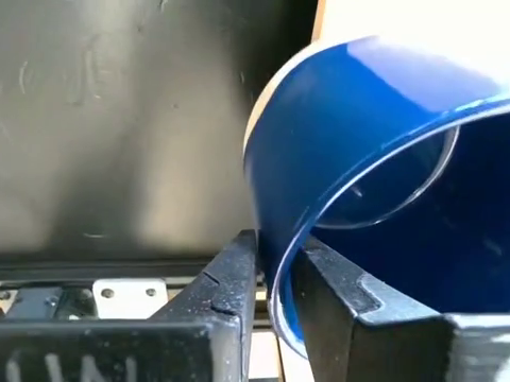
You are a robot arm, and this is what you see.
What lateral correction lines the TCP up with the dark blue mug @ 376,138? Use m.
0.018 to the right
